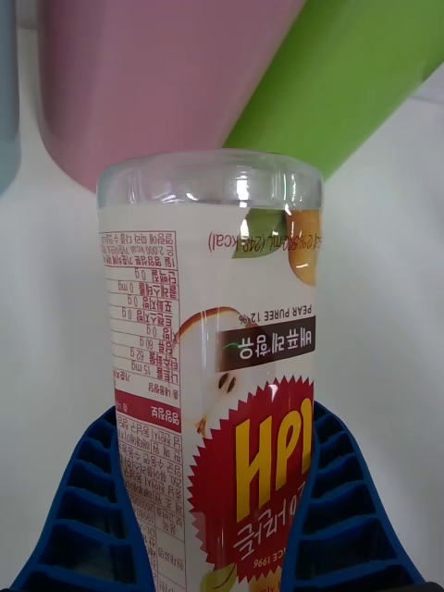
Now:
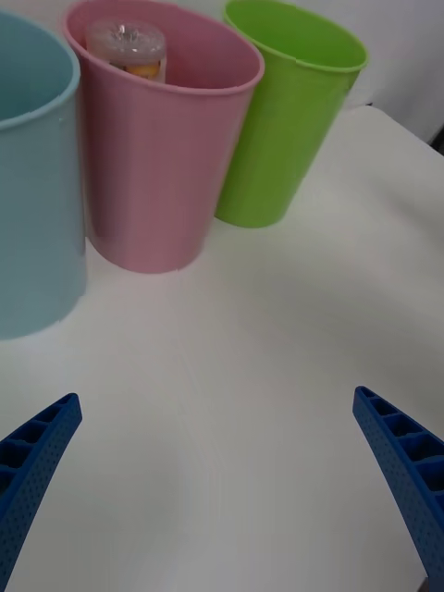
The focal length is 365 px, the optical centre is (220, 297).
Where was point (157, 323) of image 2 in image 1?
[96, 274]
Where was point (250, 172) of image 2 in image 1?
[298, 105]
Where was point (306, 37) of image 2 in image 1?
out of view
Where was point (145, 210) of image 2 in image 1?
[120, 86]
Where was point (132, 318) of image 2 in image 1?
[61, 256]
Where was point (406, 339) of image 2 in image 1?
[427, 400]
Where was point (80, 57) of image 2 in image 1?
out of view
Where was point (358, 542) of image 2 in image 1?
out of view
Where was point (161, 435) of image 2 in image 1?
[33, 449]
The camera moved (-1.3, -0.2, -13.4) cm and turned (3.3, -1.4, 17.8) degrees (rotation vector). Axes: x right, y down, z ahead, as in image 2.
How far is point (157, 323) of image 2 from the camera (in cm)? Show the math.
Same point in image 1: (96, 274)
Lens distortion: small
With the camera's turn undone = (96, 274) rotated by (-3.3, 1.4, -17.8) degrees = (108, 332)
Shift in x = 108 - 157 = -49 px
Pixels from centre = 108 - 220 = -112 px
Depth = (focal length × move right - pixels from centre × move ahead) / shift = (365 × (-1.3) - (-112) × (-13.4)) / (-49) = (-474.5 - 1500.8) / (-49) = -1975.3 / (-49) = 40.3 cm
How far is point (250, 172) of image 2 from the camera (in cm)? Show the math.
Same point in image 1: (298, 105)
Lens distortion: small
With the camera's turn undone = (298, 105) rotated by (-3.3, 1.4, -17.8) degrees = (247, 115)
Shift in y = 115 - 172 = -57 px
Pixels from centre = 115 - 297 = -182 px
Depth = (focal length × move down - pixels from centre × move ahead) / shift = (365 × (-0.2) - (-182) × (-13.4)) / (-57) = (-73 - 2438.8) / (-57) = -2511.8 / (-57) = 44.1 cm
